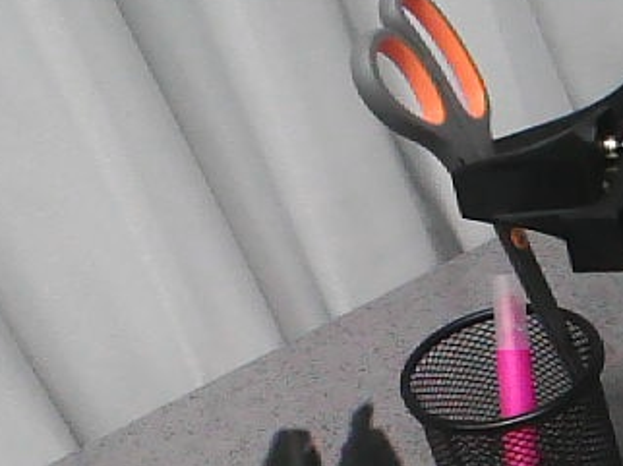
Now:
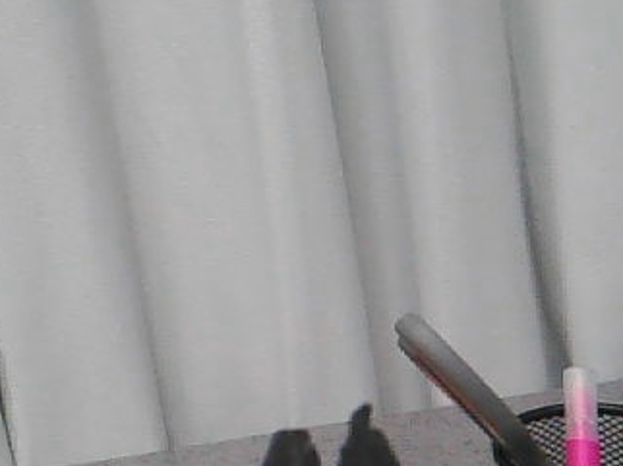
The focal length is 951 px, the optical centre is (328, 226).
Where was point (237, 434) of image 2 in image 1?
[144, 410]
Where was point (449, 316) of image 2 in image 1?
[323, 227]
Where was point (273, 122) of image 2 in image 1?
[75, 89]
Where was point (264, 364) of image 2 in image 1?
[149, 333]
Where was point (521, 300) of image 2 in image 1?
[389, 188]
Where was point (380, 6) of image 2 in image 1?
out of view
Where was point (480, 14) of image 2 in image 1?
out of view
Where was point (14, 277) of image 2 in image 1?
out of view
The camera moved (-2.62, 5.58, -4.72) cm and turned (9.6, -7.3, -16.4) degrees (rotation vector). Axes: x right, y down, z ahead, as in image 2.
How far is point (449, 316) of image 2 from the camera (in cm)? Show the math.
In image 1: (323, 227)
Lens distortion: small
Without the rotation = (323, 227) rotated by (-9.6, 7.3, 16.4) degrees = (421, 403)
Parallax in y = 403 - 316 = 87 px
Pixels from centre = 403 - 226 = 177 px
Depth = (focal length * move down - pixels from centre * move ahead) / parallax = (951 * 5.58 - 177 * (-4.72)) / 87 = (5306.58 - (-835.44)) / 87 = 6142.02 / 87 = 70.6 cm
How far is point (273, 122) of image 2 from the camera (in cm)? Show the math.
In image 1: (75, 89)
Lens distortion: small
Without the rotation = (75, 89) rotated by (-9.6, 7.3, 16.4) degrees = (227, 202)
Parallax in y = 202 - 122 = 80 px
Pixels from centre = 202 - 226 = -24 px
Depth = (focal length * move down - pixels from centre * move ahead) / parallax = (951 * 5.58 - (-24) * (-4.72)) / 80 = (5306.58 - 113.28) / 80 = 5193.3 / 80 = 64.9 cm
